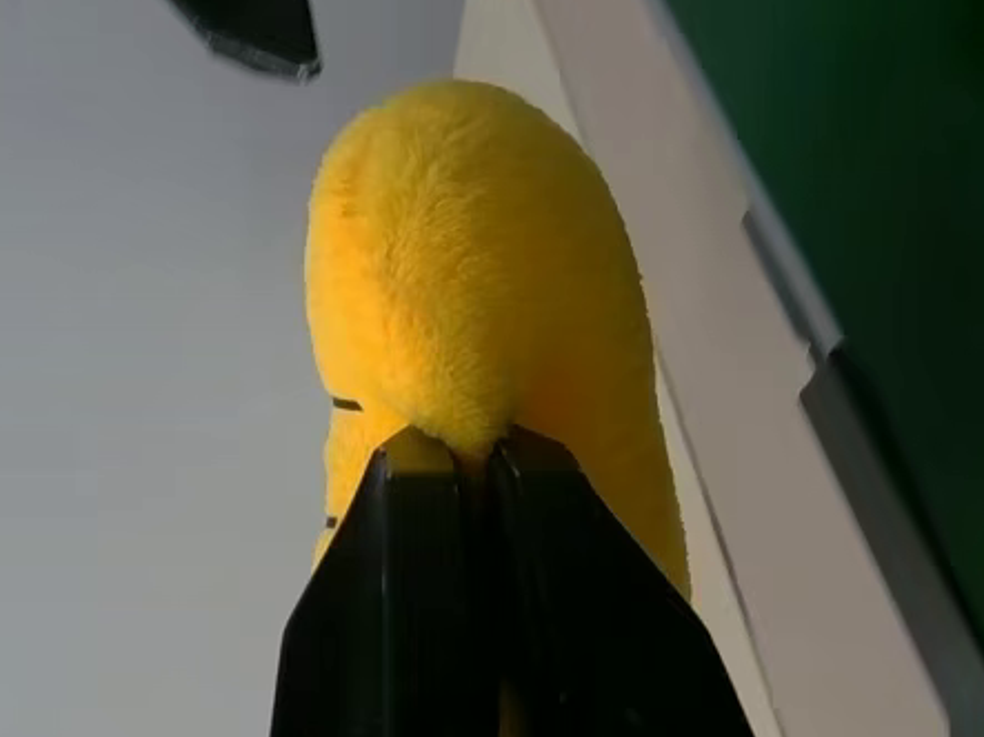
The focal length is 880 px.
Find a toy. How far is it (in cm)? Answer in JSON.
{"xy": [472, 300], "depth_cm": 8.9}
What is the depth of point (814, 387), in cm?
15.6
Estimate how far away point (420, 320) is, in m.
0.090
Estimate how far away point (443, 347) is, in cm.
9.0
